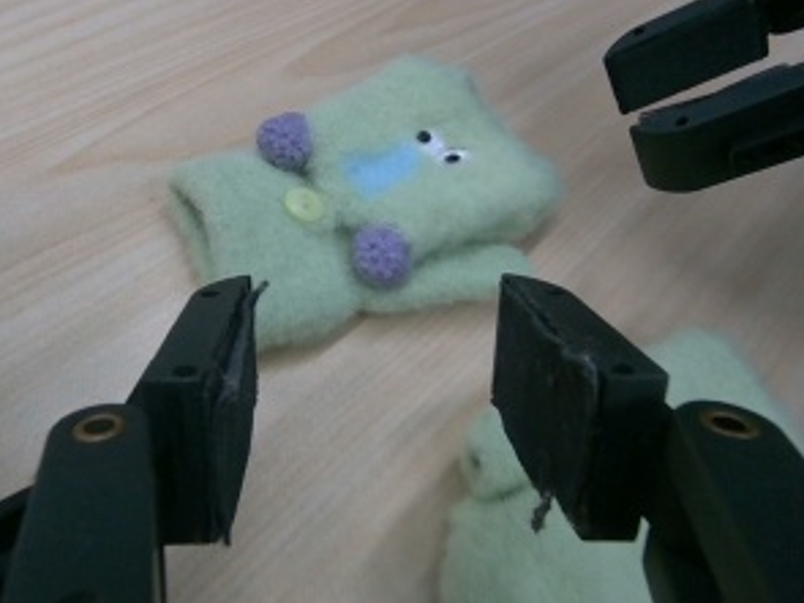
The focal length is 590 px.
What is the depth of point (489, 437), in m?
0.14
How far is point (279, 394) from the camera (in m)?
0.15
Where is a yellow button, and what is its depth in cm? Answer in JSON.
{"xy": [301, 200], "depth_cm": 15.6}
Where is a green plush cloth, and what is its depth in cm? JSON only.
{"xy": [415, 170], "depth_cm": 16.7}
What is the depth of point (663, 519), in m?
0.07
